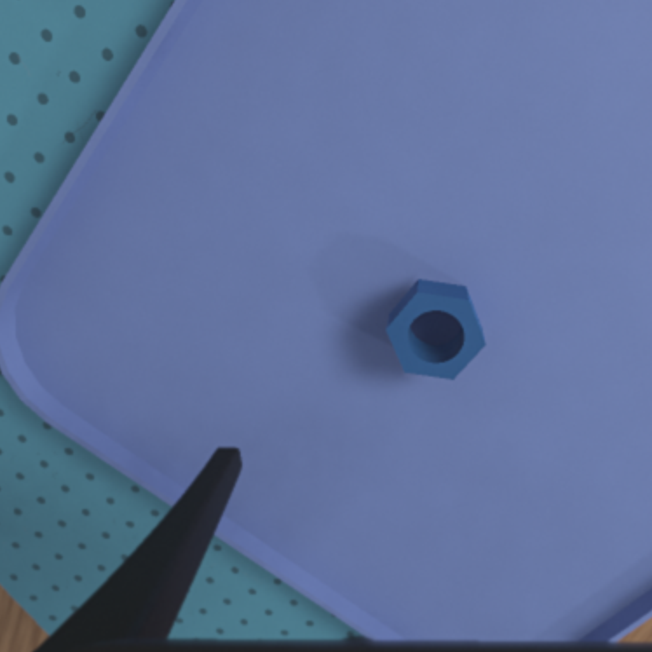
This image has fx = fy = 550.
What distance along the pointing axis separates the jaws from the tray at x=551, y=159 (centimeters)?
7.3
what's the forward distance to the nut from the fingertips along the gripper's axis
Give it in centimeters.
6.4
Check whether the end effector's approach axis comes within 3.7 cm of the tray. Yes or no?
no
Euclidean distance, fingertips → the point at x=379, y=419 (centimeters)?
8.4
